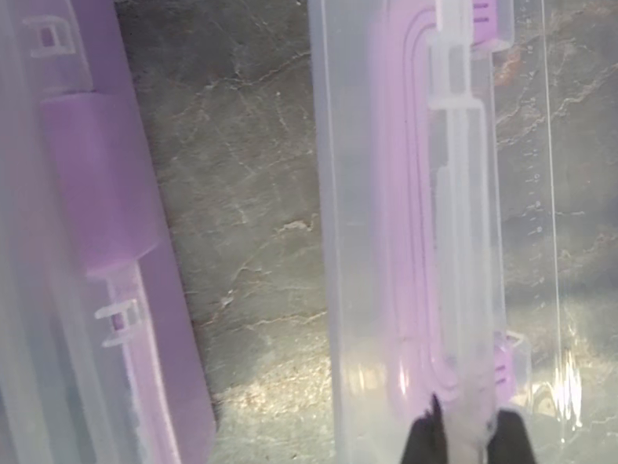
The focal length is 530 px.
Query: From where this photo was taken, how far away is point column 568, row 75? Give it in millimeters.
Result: 232
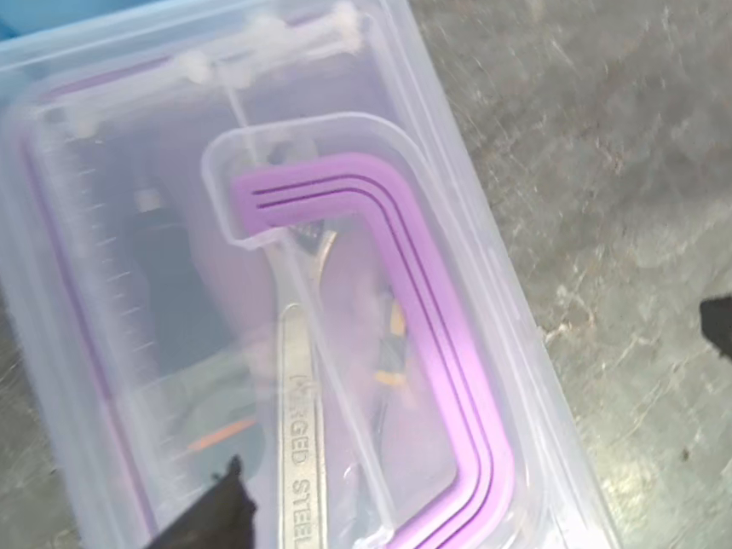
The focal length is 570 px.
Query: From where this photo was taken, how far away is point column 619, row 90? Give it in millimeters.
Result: 332
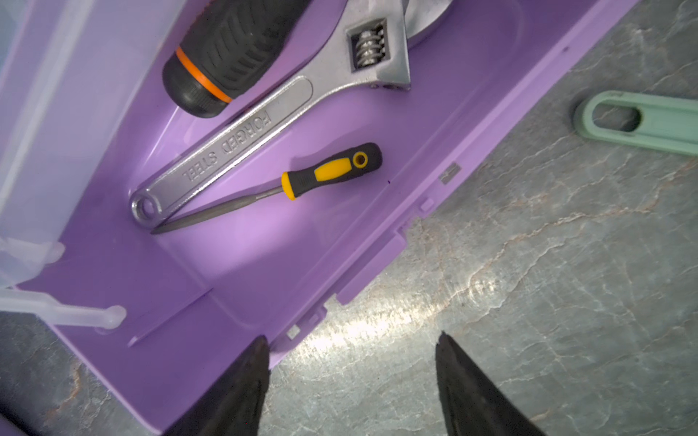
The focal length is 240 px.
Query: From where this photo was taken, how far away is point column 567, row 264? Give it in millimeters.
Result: 142
